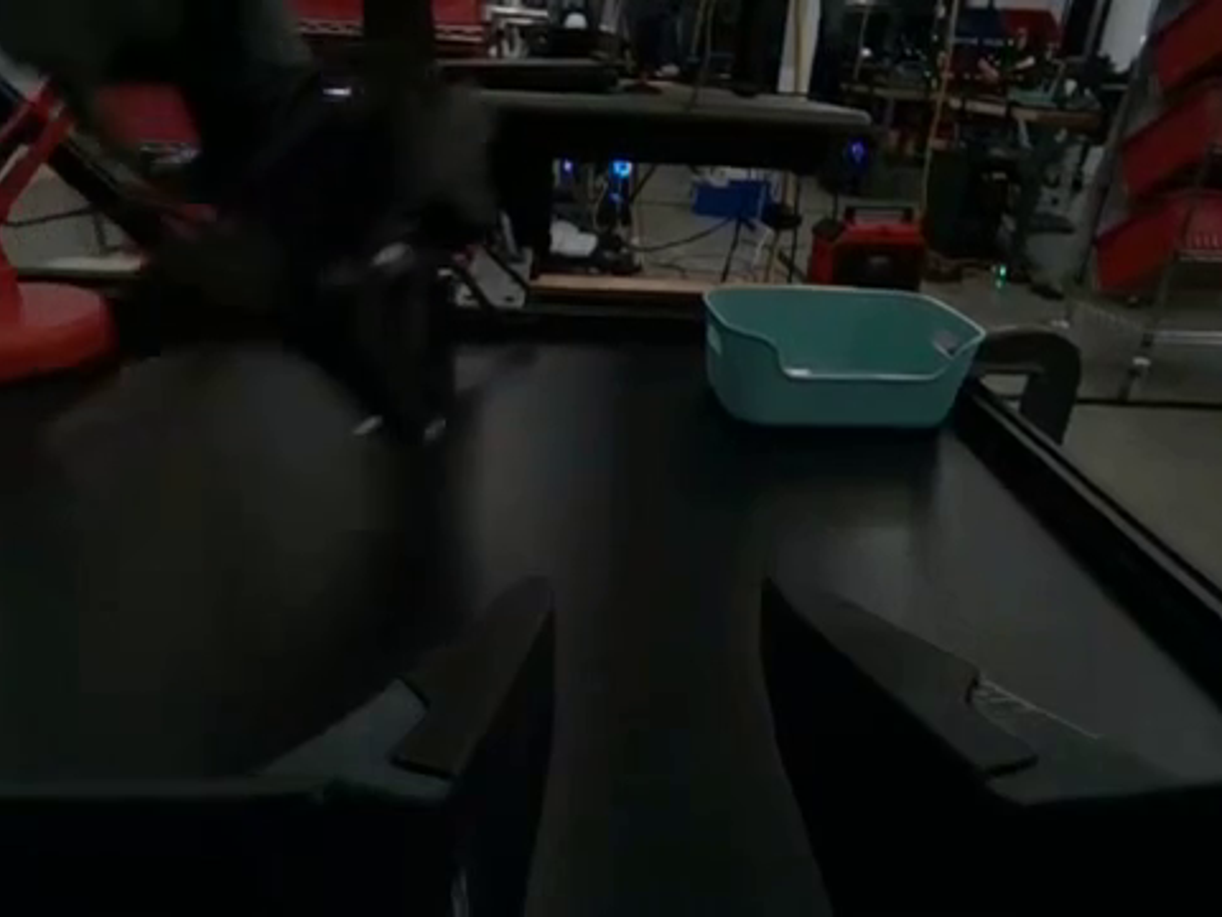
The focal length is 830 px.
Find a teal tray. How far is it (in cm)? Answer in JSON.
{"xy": [841, 340], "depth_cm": 55.7}
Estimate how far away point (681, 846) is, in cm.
23.3
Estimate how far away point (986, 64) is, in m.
4.346
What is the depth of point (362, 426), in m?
0.465
